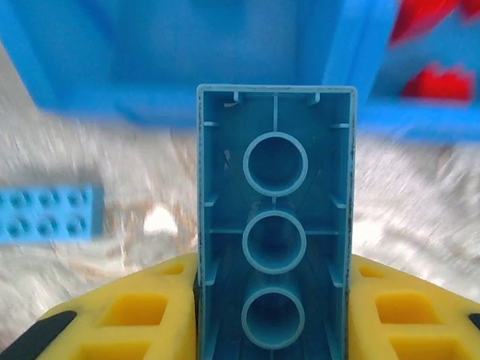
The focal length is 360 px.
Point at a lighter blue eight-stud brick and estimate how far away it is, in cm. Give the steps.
Position in the image: (39, 214)
Edge pixels: (39, 186), (41, 241)
Span in pixels = sqrt((41 - 39)**2 + (241 - 186)**2) = 55 px
True span ~ 3.2 cm
Depth = focal length * true span / span in pixels = 360 * 3.2 / 55 = 20.9 cm
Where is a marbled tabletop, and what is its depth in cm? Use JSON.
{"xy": [445, 196], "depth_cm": 24.4}
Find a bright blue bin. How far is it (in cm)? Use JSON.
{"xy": [151, 48], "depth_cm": 24.6}
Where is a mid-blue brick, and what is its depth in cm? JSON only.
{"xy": [275, 196], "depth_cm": 6.8}
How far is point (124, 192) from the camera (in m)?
0.231
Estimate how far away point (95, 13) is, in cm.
21.5
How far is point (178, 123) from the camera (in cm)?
20.7
